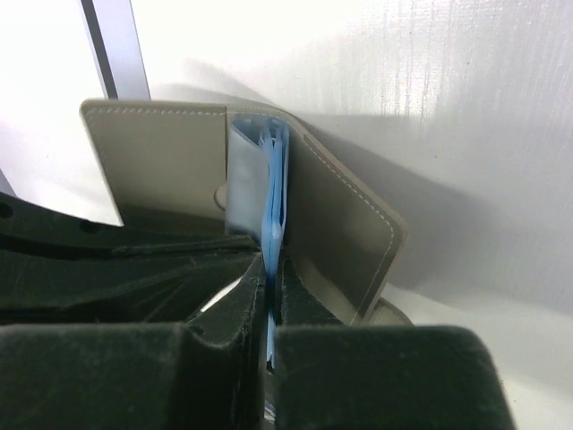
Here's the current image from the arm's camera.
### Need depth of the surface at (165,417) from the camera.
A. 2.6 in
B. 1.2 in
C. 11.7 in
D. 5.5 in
B.

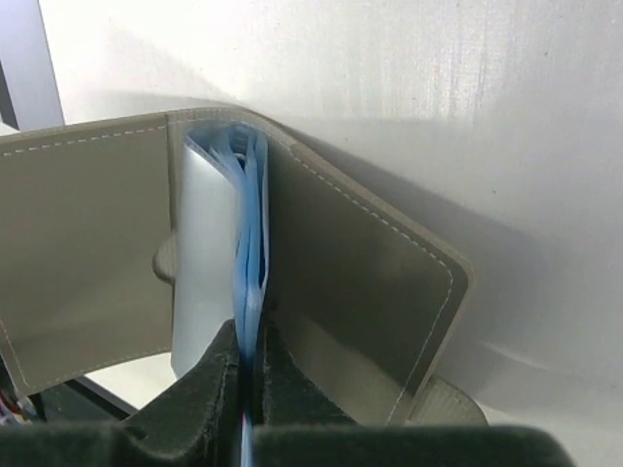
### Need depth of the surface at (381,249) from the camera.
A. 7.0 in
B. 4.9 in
B.

